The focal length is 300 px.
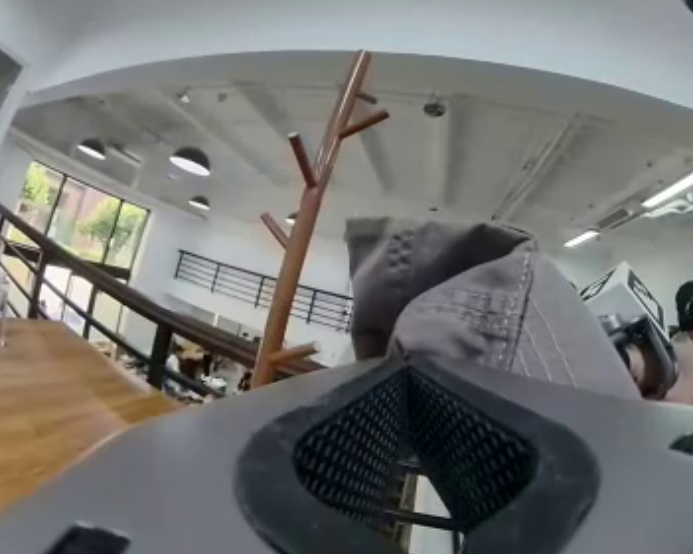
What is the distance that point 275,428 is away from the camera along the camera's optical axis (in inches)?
3.11

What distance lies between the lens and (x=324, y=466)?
80mm

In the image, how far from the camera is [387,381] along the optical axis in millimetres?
101

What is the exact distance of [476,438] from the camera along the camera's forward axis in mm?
77

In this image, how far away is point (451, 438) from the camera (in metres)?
0.09

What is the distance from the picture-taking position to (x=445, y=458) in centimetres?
9.2

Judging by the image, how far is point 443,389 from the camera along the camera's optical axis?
9.2 cm

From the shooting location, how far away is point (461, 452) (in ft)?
0.28

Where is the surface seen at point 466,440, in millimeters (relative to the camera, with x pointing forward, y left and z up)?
(81, -33, -50)

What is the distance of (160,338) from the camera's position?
42.90 inches

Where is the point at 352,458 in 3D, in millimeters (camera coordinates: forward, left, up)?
(89, 0, -56)
